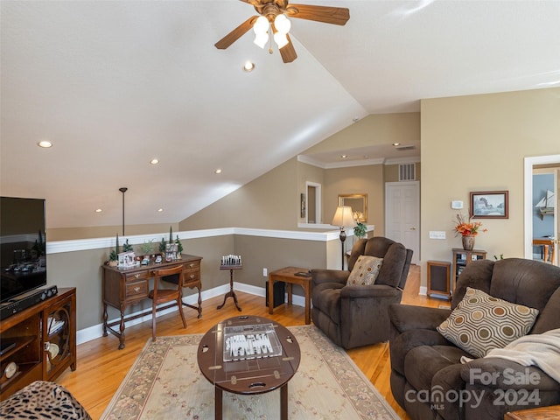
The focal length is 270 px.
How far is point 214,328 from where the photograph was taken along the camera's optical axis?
2.24m

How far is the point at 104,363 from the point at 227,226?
4.59 metres

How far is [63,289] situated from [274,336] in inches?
77.0

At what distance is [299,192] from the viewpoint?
6.30m

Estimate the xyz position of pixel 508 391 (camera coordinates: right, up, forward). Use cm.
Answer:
(97, -77, 116)

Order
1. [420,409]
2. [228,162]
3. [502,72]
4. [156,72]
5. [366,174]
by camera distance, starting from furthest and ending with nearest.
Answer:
[366,174]
[228,162]
[502,72]
[156,72]
[420,409]

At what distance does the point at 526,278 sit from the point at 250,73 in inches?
122

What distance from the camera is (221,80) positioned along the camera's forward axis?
305 cm

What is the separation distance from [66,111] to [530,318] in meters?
4.05

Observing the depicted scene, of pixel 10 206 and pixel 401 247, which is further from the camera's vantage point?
pixel 401 247

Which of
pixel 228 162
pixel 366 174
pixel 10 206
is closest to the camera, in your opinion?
pixel 10 206

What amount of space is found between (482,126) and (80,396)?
5.66 meters

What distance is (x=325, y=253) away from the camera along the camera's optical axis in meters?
3.91

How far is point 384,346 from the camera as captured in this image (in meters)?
2.82

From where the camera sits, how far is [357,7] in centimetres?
231

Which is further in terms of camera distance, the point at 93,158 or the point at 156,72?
the point at 93,158

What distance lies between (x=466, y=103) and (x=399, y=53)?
1.91 meters

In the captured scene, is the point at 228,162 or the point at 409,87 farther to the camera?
the point at 228,162

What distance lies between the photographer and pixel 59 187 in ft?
12.9

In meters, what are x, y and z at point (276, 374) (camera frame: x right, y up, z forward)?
(-0.02, -0.96, 1.60)

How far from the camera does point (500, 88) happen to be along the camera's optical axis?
3.87 metres

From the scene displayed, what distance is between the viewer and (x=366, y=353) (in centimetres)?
269

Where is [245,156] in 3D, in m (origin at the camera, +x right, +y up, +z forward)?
(-0.66, 1.02, 5.17)
